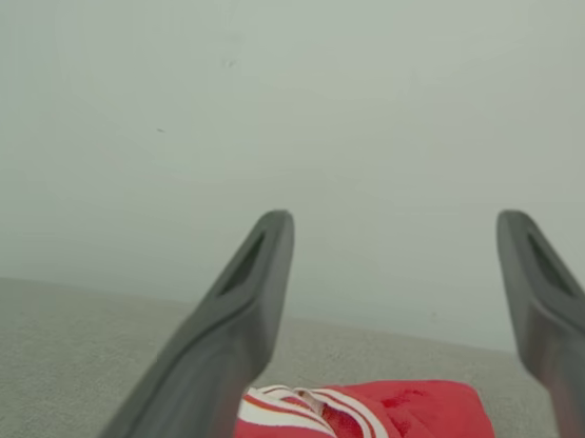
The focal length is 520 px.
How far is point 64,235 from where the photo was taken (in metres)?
0.854

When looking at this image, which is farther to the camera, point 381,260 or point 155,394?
point 381,260

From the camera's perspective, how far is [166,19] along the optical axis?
680mm

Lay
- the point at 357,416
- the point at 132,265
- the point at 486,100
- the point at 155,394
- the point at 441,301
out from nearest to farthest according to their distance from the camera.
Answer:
the point at 155,394
the point at 357,416
the point at 486,100
the point at 441,301
the point at 132,265

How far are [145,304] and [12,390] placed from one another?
168 mm

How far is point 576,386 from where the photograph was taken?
0.219 feet

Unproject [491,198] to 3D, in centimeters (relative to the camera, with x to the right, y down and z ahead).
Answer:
(22.8, -2.4, 56.4)

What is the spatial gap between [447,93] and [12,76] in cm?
62.9

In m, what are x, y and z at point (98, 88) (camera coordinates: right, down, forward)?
(-0.260, -0.179, 0.752)

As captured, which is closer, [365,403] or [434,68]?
[365,403]

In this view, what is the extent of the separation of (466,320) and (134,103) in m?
0.523

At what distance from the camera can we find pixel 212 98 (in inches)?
26.80

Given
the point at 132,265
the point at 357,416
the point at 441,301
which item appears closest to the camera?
the point at 357,416

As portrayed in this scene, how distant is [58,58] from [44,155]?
5.77 inches

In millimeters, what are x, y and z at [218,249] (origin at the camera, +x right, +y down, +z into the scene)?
(-98, 40, 738)

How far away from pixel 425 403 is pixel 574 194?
1.095 feet

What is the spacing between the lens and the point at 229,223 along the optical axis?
722mm

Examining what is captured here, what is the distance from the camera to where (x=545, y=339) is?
7.5 cm

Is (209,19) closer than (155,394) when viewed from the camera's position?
No

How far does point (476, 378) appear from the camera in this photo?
0.411m

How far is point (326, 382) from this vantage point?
41.4 cm

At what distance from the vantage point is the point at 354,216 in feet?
2.110

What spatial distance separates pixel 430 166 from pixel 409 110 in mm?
71
